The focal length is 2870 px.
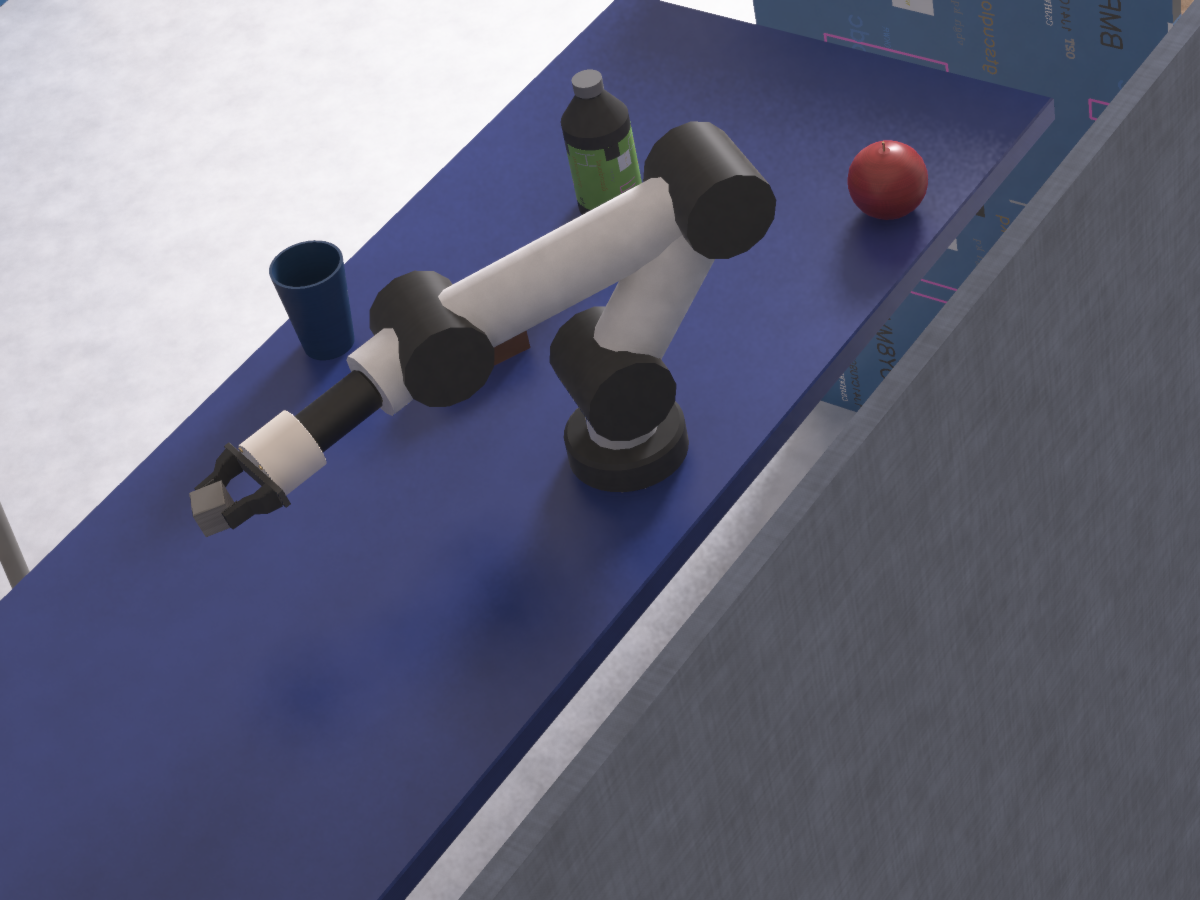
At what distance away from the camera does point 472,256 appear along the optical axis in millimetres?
2893

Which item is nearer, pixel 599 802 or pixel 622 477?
pixel 599 802

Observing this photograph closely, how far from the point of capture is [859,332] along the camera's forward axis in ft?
8.924

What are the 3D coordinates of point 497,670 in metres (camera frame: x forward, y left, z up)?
(2.467, 0.088, -0.189)

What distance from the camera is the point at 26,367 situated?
422.0 cm

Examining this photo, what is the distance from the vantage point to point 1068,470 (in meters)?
2.405

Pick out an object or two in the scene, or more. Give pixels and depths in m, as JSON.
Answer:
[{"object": "cup", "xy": [315, 297], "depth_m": 2.746}, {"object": "block", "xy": [210, 507], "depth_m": 2.463}]

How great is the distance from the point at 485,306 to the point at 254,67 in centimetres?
230.2

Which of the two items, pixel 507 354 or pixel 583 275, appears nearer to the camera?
pixel 583 275

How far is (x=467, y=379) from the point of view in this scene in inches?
99.50

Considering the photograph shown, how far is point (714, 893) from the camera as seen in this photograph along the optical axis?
207.5cm

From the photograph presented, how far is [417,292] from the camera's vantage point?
8.293ft

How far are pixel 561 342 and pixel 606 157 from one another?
0.332m

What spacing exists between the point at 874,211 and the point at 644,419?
0.388 meters

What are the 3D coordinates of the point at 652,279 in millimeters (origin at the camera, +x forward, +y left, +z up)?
(2502, -46, 148)

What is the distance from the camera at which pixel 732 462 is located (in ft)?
8.564

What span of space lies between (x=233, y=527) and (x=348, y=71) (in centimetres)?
228.3

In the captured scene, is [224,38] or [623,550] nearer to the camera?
[623,550]
